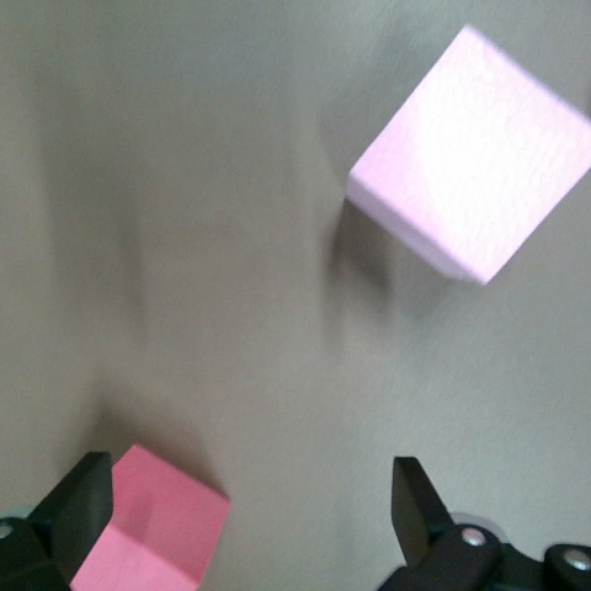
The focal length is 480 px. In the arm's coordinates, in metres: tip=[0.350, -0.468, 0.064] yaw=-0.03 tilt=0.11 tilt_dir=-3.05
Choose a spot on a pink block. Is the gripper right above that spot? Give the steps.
Pink block: pixel (477, 154)
Where the gripper would land: (278, 411)
Gap right in the picture: about 0.075 m
Gap up in the picture: about 0.109 m
Picture right, in the arm's axes = (cos(yaw), sin(yaw)) = (cos(-0.03), sin(-0.03)) = (1.000, -0.030)
Picture up, in the arm's axes = (-sin(yaw), cos(yaw)) = (0.030, 1.000)
Move = gap right * picture right + gap up * picture up = 0.075 * (1.000, -0.030) + 0.109 * (0.030, 1.000) = (0.078, 0.107) m
New position = tip + move = (0.350, -0.468) + (0.078, 0.107) = (0.428, -0.361) m
Distance to move = sqrt(0.078^2 + 0.107^2) = 0.132 m
Lined up (within 0.02 m)? 0.132 >= 0.02, so no
